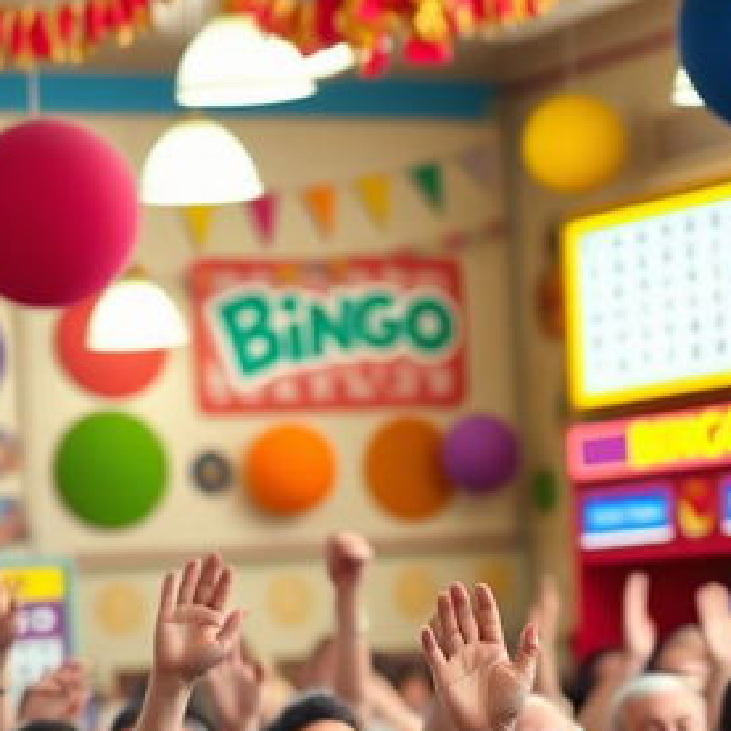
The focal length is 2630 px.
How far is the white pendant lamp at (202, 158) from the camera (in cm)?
826.6
